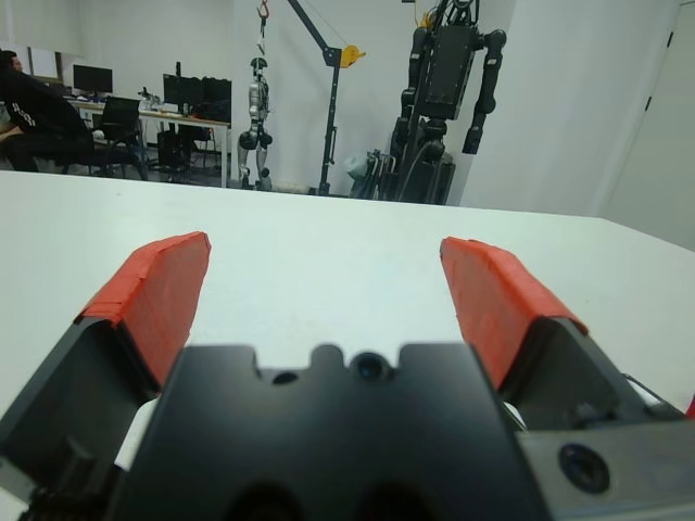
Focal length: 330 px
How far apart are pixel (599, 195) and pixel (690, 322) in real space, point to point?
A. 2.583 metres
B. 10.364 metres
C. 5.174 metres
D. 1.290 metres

A

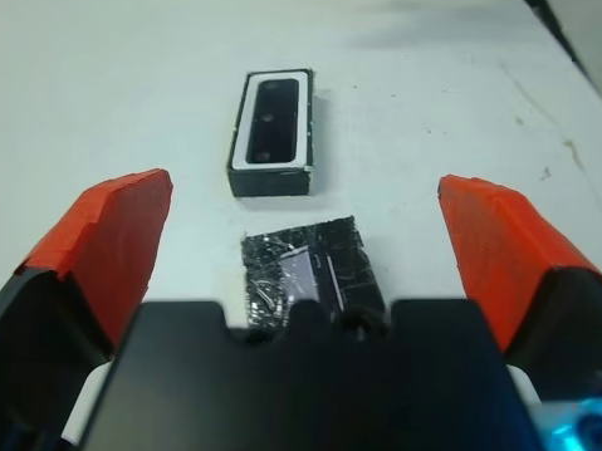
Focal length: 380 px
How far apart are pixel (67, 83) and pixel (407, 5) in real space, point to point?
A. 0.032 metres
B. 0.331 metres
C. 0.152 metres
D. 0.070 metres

B

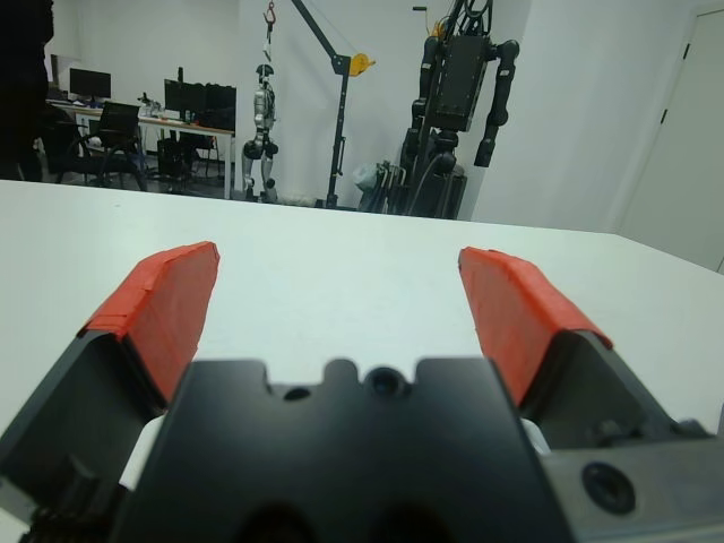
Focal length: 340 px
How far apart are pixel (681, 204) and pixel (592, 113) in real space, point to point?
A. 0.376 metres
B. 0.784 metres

B

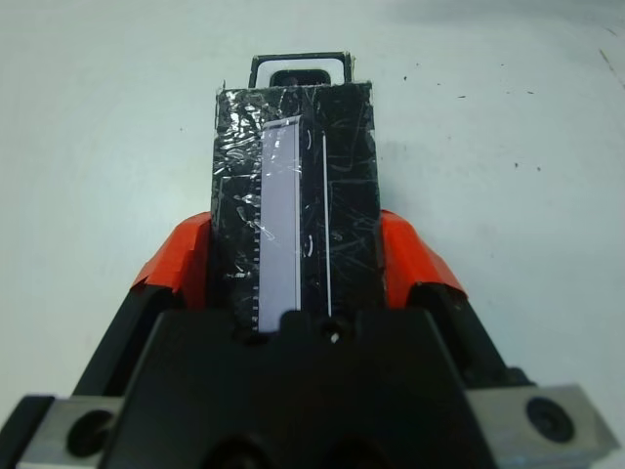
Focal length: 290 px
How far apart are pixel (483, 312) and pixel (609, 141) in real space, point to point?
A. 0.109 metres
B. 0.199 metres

A

